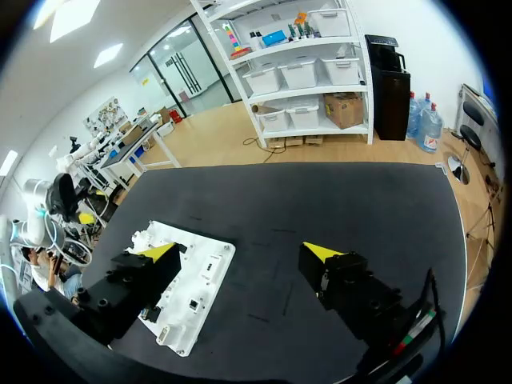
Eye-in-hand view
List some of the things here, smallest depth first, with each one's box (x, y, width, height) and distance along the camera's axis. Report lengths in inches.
- white plastic panel: [127, 221, 108, 136]; 9.7 in
- white storage bin: [322, 58, 37, 27]; 33.5 in
- white storage bin: [278, 56, 40, 34]; 39.8 in
- white metal shelf: [248, 77, 120, 27]; 40.5 in
- cardboard box: [324, 93, 39, 36]; 43.2 in
- white storage bin: [242, 63, 40, 31]; 46.9 in
- white storage bin: [286, 96, 33, 34]; 51.4 in
- white metal shelf: [263, 118, 105, 20]; 52.4 in
- cardboard box: [305, 135, 18, 10]; 57.1 in
- white storage bin: [257, 99, 33, 33]; 58.3 in
- cardboard box: [122, 126, 21, 20]; 60.5 in
- cardboard box: [286, 136, 17, 10]; 61.3 in
- cardboard box: [266, 138, 20, 11]; 66.0 in
- cardboard box: [157, 107, 13, 18]; 125.9 in

